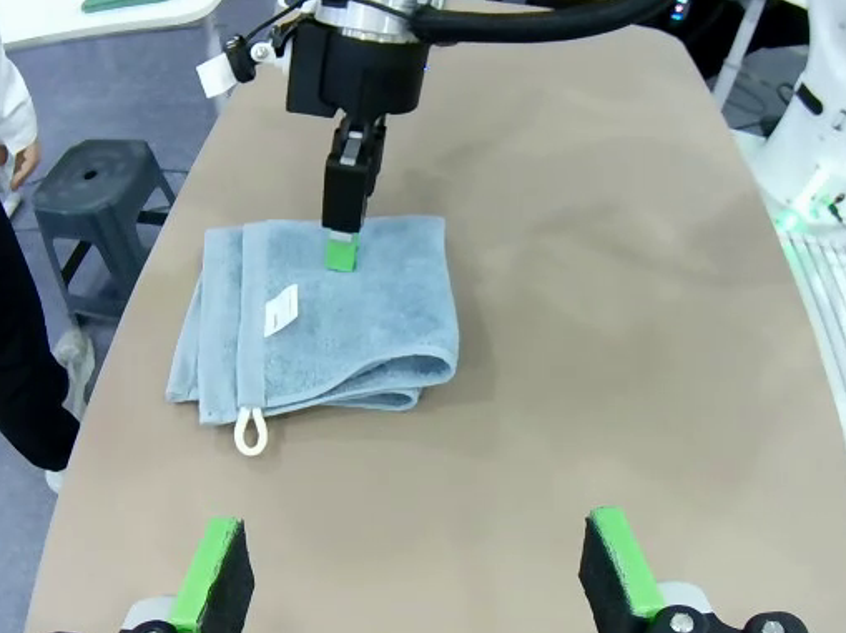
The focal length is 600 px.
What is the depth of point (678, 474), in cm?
39.3
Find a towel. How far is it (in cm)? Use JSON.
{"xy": [371, 339], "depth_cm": 42.6}
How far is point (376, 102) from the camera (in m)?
0.37
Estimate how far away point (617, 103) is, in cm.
64.6
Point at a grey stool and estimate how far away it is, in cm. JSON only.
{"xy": [90, 201], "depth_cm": 117.2}
